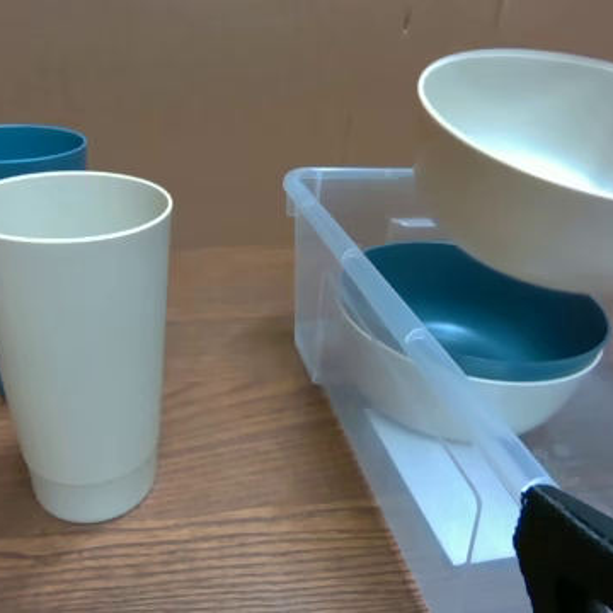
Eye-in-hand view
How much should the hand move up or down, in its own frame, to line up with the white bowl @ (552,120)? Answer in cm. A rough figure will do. 3cm up
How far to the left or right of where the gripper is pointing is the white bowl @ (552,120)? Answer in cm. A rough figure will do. 18cm right
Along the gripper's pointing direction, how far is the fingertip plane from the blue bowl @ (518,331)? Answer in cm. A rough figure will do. approx. 29cm
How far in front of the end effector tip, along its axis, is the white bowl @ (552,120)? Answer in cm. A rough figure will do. approx. 28cm
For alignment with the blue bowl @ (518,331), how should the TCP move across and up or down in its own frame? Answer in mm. 197mm right, then 122mm down
